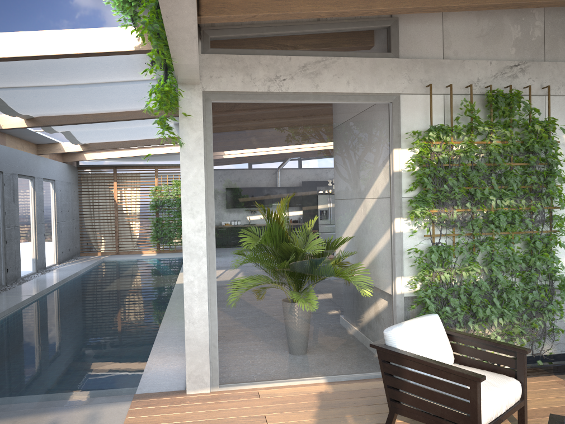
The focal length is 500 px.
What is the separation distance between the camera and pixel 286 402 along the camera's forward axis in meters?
4.12

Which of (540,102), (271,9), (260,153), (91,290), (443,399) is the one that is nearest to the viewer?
(443,399)

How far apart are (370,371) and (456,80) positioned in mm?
2863

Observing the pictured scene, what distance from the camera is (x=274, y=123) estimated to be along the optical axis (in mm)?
4488

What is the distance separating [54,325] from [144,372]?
120 inches

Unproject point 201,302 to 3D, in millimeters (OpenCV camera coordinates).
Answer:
(-710, 793, 4356)

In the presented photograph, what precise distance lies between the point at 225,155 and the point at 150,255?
13074 millimetres

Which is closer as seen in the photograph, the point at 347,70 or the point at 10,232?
the point at 347,70

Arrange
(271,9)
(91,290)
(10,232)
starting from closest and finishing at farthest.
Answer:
(271,9) → (91,290) → (10,232)

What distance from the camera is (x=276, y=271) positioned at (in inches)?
178

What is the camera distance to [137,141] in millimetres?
13636

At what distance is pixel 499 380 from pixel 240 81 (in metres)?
3.12

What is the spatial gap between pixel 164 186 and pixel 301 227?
532 inches

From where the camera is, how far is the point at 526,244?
15.6 ft

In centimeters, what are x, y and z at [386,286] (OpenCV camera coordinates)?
(98, 70, 468)

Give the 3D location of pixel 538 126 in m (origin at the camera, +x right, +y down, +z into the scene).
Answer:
(2.39, -0.80, 4.63)

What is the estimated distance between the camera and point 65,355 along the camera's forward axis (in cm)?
588

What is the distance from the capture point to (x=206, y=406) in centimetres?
408

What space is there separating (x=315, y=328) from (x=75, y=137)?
32.0ft

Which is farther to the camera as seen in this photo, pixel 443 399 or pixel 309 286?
pixel 309 286

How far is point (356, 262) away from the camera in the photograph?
15.2 feet

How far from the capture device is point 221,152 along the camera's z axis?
14.5 ft

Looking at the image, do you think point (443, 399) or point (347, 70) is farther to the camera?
point (347, 70)
